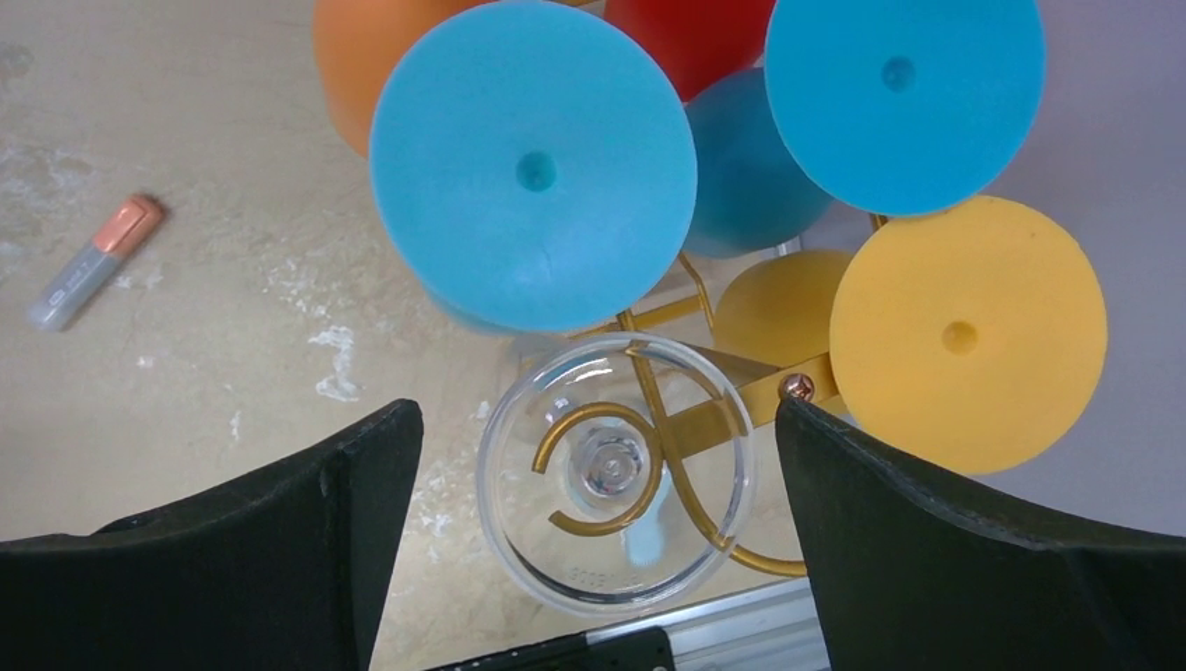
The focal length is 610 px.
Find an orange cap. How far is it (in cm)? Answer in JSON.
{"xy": [133, 222], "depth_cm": 42.3}
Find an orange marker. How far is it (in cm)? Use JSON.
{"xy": [97, 262], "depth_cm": 42.4}
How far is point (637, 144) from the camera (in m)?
0.142
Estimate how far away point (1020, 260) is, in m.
0.161
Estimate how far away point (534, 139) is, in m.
0.138
